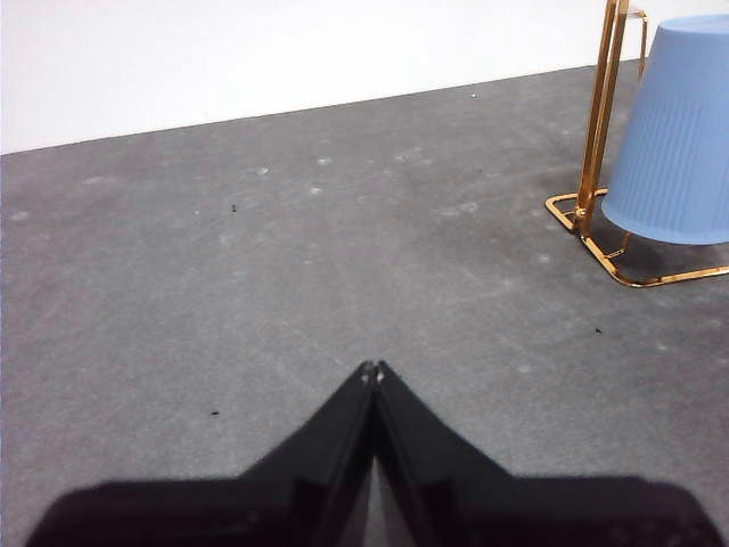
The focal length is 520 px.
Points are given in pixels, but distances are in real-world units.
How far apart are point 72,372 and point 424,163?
35.5cm

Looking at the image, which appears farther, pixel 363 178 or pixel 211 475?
pixel 363 178

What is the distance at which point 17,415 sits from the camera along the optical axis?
29.0 centimetres

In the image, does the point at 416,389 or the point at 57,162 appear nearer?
the point at 416,389

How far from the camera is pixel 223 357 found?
314mm

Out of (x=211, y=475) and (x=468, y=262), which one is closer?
(x=211, y=475)

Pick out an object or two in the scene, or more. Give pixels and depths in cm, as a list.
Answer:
- cup rack (600, 114): 33.7 cm

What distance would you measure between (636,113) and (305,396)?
0.802 ft

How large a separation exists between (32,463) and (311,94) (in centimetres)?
56.2

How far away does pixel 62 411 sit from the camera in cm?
28.9

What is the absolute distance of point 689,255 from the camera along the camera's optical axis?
13.92 inches

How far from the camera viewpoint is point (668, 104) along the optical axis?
0.886 ft

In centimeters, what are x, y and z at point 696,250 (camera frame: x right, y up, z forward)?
(22.3, 1.7, 35.9)

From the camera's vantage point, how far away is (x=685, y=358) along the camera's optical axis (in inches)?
10.98

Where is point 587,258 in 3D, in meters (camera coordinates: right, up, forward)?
(0.150, 0.011, 0.363)

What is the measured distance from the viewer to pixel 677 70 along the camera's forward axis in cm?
26.1

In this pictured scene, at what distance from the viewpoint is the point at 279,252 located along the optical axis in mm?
406

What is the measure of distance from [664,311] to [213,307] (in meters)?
0.288
